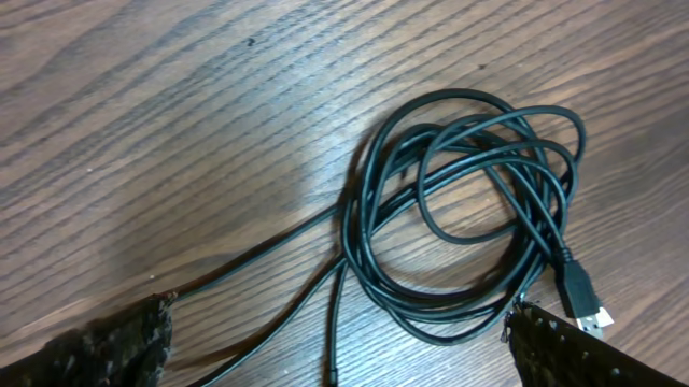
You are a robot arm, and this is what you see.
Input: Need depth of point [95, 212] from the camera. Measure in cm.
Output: 16.5 cm.
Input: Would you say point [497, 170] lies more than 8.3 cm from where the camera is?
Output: Yes.
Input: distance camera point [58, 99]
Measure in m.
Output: 0.157 m.
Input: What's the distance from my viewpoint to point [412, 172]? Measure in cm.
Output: 19.3 cm.
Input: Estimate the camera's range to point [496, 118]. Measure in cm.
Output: 17.1 cm.
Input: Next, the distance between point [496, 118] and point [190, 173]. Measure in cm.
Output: 15.3 cm.
